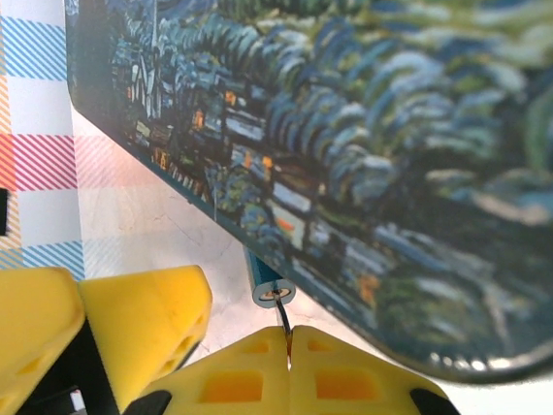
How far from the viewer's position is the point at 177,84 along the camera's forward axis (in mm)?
64

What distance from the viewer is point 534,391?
3.62 inches

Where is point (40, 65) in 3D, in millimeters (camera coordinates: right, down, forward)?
(-375, -226, 604)

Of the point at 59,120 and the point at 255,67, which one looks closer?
the point at 255,67

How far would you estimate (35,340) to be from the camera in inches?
3.20

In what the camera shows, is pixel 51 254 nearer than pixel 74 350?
No

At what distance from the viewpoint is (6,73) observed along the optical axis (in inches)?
22.74

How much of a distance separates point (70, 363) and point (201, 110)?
145mm

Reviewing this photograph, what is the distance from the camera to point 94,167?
0.469m

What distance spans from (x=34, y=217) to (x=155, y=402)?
2.156 ft

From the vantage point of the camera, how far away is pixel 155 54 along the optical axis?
70 millimetres

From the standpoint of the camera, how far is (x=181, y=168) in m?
0.066

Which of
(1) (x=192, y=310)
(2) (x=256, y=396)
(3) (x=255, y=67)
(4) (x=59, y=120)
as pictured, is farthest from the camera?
(4) (x=59, y=120)

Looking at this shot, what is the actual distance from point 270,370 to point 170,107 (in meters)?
0.051

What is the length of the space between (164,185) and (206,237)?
0.072 meters

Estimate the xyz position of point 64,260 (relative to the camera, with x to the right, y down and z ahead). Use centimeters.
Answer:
(-35.2, 8.8, 63.5)

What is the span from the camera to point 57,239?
0.628 metres
